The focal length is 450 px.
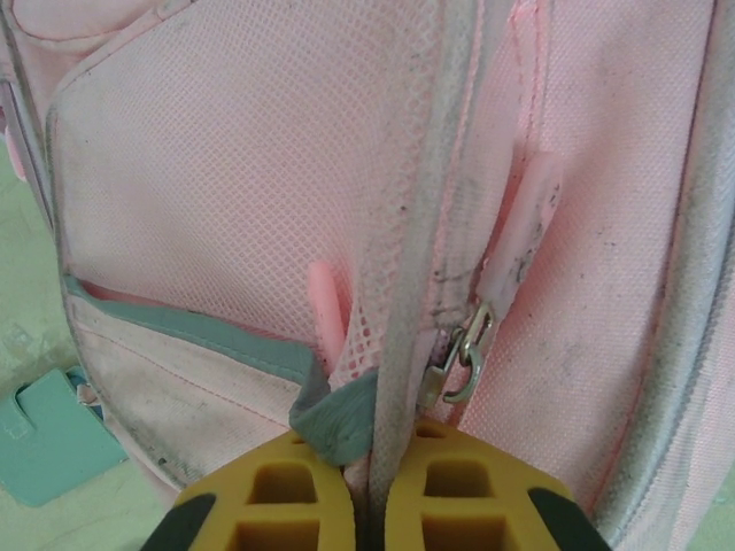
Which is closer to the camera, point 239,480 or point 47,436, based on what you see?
point 239,480

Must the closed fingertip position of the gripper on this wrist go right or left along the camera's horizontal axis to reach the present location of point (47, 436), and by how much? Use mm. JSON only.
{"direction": "left", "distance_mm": 212}

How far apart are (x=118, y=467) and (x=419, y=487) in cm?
33.7

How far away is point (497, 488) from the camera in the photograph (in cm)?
6.4

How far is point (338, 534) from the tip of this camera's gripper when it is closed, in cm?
3.9

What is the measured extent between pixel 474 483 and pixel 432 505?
13 millimetres

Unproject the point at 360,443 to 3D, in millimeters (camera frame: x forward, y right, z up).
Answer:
(71, 0, -27)

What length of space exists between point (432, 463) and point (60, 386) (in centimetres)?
30.1

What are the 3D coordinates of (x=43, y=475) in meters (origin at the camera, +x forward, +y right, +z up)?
(0.307, -0.222, -0.141)

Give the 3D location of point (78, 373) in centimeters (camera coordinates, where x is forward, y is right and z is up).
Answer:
(29.3, -18.8, -6.7)

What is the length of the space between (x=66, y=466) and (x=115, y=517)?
65mm

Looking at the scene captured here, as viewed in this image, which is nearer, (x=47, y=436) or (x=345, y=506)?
(x=345, y=506)

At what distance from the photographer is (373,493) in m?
0.073

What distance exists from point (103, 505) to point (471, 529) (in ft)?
1.230

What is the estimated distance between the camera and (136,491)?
326 millimetres

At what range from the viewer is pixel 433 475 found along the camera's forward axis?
0.236 feet

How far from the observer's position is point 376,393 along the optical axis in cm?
7.2

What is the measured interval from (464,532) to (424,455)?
15 mm

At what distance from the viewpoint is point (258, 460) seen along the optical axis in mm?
73

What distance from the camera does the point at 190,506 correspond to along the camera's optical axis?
0.061 metres

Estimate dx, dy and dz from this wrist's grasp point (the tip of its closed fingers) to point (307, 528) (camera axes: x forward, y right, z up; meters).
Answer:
(-0.034, -0.008, 0.000)

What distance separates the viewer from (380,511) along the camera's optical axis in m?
0.072

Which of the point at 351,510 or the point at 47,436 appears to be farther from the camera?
the point at 47,436

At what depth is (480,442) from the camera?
0.077 metres
